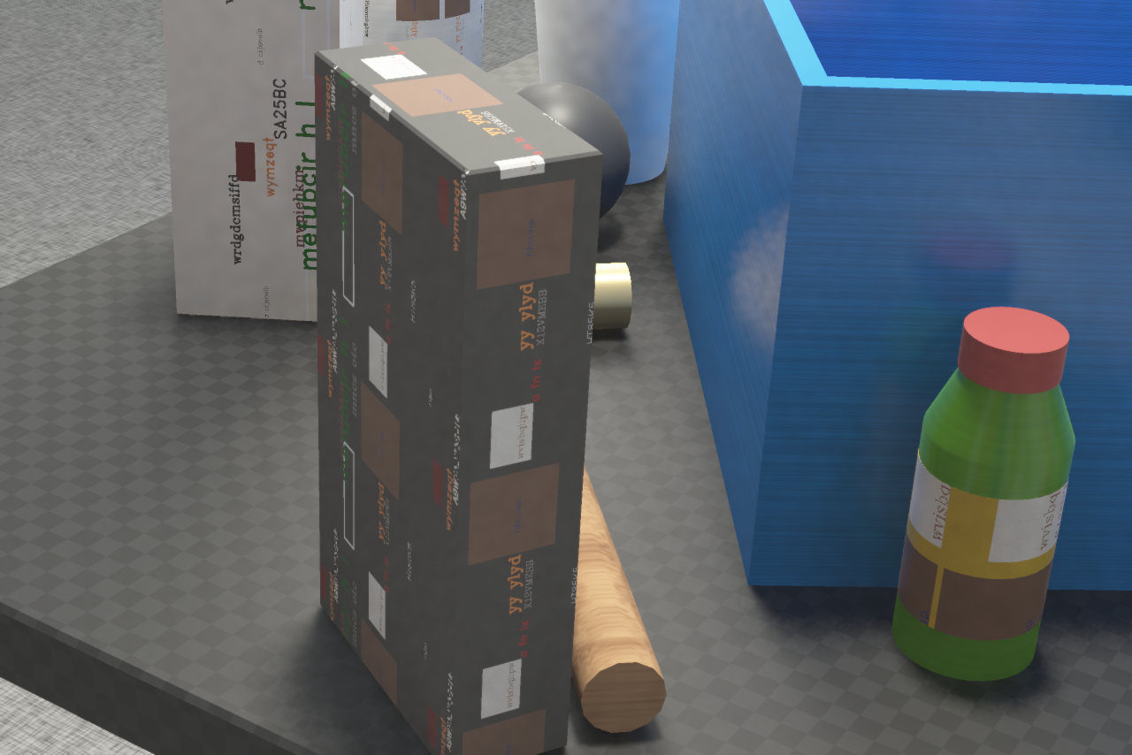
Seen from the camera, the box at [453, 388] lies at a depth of 49 centimetres.
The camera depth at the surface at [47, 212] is 299 centimetres.
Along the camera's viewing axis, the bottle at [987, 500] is 57 centimetres out.
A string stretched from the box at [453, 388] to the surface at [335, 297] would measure 8 centimetres.
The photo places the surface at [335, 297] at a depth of 55 centimetres.
